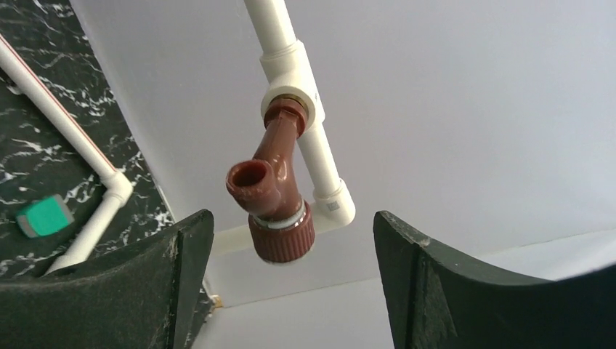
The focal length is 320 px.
Between the surface at (287,211) and the surface at (581,249), the one that comes first in depth is the surface at (287,211).
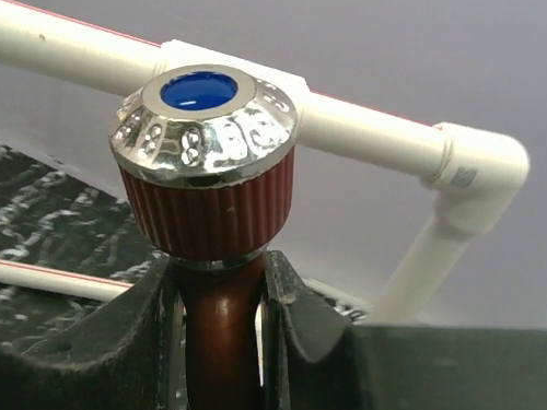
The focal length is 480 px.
Between the surface at (348,218) and the surface at (112,60), the one that comes first in depth is the surface at (112,60).
